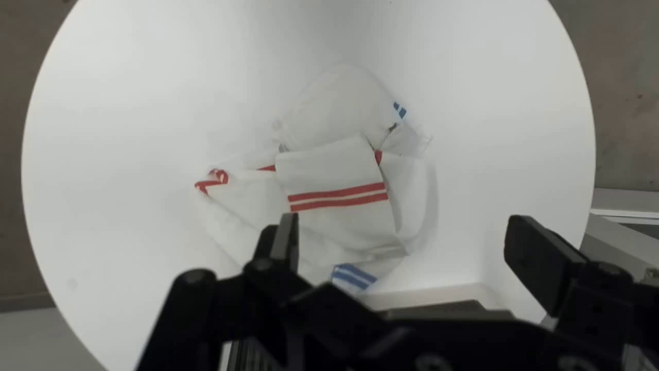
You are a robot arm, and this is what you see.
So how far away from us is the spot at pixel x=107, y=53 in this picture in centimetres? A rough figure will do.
53
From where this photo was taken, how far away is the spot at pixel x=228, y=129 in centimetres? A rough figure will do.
57
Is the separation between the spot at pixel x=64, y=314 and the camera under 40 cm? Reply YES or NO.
NO
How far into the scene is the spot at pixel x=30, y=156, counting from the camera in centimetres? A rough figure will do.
55
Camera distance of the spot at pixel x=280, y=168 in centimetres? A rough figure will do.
53
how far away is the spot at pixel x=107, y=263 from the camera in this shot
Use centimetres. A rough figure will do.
60
